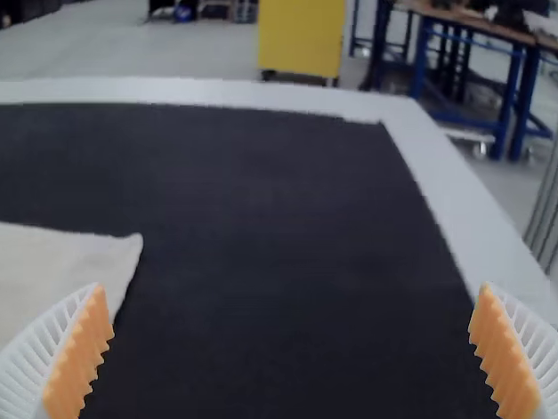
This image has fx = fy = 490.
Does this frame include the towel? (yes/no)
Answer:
yes
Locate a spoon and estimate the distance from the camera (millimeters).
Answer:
no spoon in view
